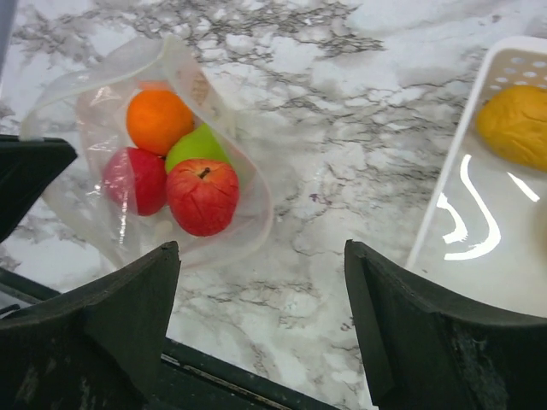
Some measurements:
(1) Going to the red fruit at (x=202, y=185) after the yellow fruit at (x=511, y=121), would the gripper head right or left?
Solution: left
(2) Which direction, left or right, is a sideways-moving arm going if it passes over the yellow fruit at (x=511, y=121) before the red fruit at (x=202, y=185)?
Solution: left
